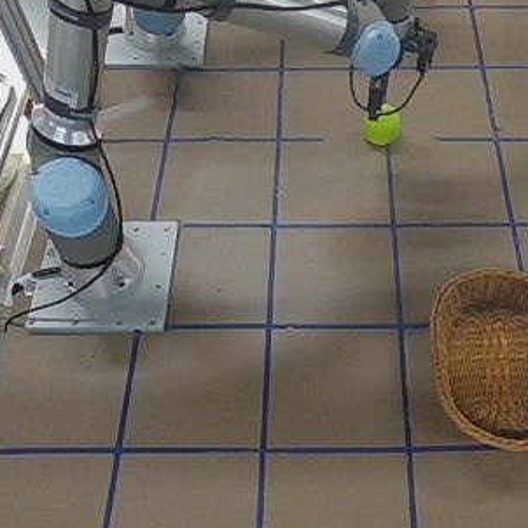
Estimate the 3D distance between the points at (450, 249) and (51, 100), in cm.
74.7
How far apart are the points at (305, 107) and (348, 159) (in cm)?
19.3
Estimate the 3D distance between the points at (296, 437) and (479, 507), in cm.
31.5
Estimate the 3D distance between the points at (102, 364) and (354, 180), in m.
0.632
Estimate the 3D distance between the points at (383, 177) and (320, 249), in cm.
23.3
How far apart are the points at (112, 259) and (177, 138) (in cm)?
42.9
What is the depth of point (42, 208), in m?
1.018
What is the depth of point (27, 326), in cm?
117.9
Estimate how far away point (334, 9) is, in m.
0.924
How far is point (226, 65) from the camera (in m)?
1.553
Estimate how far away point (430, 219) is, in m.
1.307
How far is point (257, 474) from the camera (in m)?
1.041
